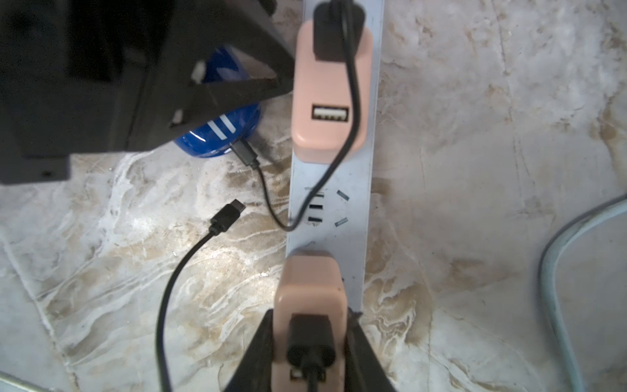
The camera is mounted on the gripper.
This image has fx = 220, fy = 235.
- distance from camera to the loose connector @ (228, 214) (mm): 138
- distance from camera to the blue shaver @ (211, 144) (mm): 117
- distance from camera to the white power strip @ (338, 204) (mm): 113
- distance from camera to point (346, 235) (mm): 115
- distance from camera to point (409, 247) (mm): 158
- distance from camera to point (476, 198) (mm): 159
